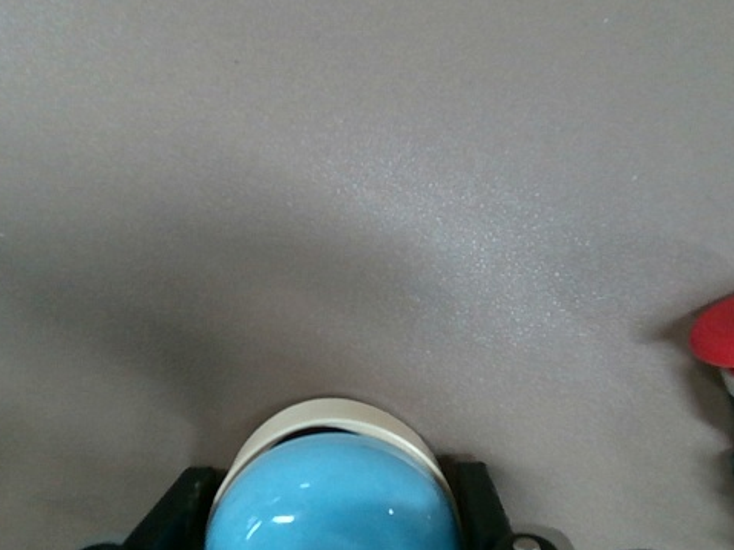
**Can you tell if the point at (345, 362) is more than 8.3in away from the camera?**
No

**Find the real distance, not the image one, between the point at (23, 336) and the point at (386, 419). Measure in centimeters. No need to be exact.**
Approx. 9cm

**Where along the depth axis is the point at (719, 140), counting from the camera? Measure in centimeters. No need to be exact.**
Approx. 15cm

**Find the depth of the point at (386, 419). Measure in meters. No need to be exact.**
Approx. 0.15m

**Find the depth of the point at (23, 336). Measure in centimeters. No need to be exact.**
Approx. 15cm

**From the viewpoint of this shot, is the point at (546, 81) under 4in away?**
No

